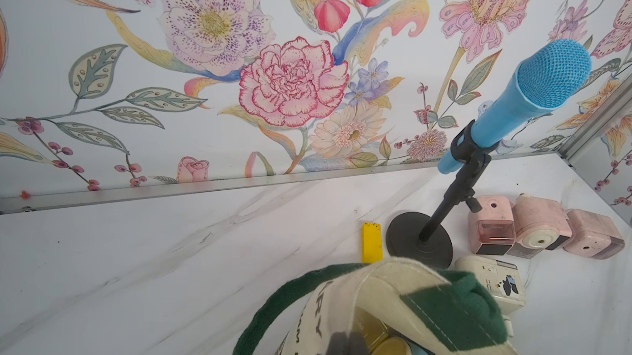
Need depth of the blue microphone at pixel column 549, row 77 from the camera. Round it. 21 cm
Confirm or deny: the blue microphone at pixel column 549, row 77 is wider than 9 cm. no
